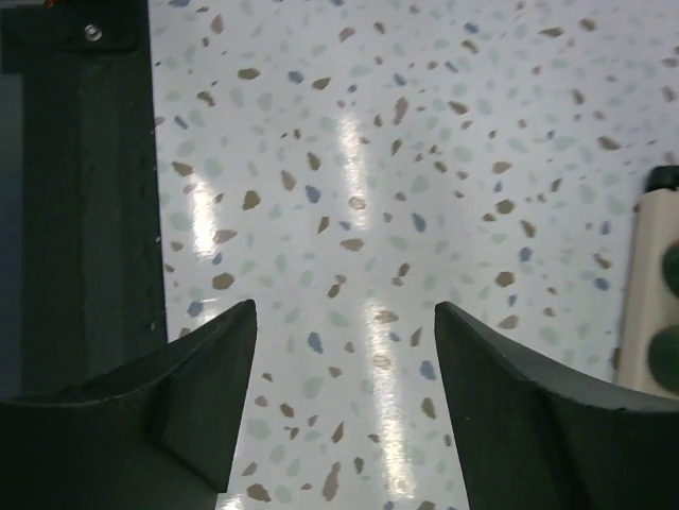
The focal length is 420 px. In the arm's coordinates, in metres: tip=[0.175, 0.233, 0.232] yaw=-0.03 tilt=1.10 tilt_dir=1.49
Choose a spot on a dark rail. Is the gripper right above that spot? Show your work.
Dark rail: pixel (74, 213)
Spot straight below the gripper: (319, 336)
Gap right in the image: about -0.213 m
Gap up in the image: about 0.103 m
Image right, in the arm's axes = (cos(yaw), sin(yaw)) = (cos(-0.03), sin(-0.03)) = (1.000, -0.030)
Image up, in the arm's axes = (-sin(yaw), cos(yaw)) = (0.030, 1.000)
Move = gap right * image right + gap up * image up = -0.213 * (1.000, -0.030) + 0.103 * (0.030, 1.000) = (-0.210, 0.109) m
Target = tip + move = (0.175, 0.233) + (-0.210, 0.109) = (-0.035, 0.342) m
Length of the move = sqrt((-0.210)^2 + 0.109^2) = 0.237 m
Lined up (within 0.02 m)? 0.237 >= 0.02, so no
